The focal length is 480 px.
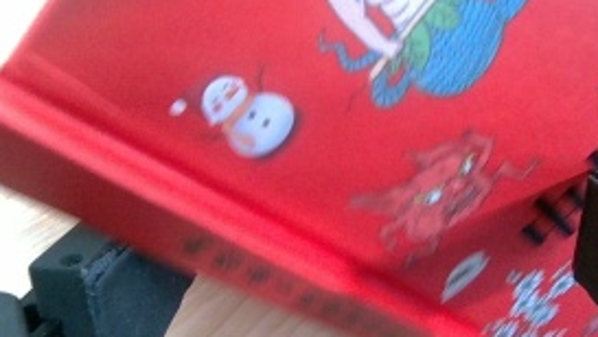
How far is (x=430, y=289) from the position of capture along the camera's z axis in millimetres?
124

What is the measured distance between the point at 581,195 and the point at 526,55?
38mm

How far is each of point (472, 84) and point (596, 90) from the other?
30 millimetres

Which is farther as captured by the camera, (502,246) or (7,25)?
(7,25)

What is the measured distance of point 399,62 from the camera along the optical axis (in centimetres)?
9.2

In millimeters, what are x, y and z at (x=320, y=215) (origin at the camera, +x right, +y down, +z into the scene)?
(5, 11, 106)

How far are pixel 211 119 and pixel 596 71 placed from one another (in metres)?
0.081

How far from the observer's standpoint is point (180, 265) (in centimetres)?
8.5

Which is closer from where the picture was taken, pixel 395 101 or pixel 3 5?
pixel 395 101

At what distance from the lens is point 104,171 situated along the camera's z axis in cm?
7.3

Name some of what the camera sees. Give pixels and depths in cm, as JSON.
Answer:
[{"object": "book", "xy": [312, 88], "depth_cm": 9.2}]

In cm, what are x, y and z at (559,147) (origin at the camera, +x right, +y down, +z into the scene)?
(6.0, -0.5, 10.6)

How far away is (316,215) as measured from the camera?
0.106m

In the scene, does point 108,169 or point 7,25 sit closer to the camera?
point 108,169

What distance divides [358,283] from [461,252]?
0.096 ft

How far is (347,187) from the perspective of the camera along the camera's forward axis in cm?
10.3

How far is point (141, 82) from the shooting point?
87 millimetres

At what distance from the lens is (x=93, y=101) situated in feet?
0.286
